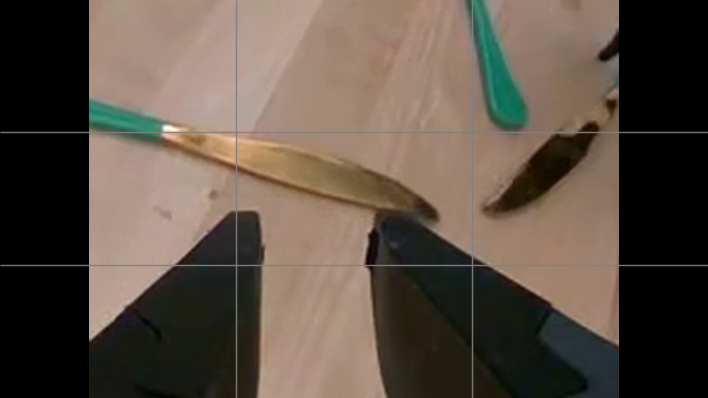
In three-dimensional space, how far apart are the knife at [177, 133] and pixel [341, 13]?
122 millimeters.
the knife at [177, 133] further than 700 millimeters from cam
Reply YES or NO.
NO.
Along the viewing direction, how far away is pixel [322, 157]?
349 millimeters.
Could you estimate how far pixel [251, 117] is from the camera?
346 millimeters.
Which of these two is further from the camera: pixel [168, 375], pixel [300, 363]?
Pixel [300, 363].
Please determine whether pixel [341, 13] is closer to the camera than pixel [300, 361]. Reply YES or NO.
NO.
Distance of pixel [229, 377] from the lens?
69 millimeters.
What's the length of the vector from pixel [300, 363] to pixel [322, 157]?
94 millimeters.
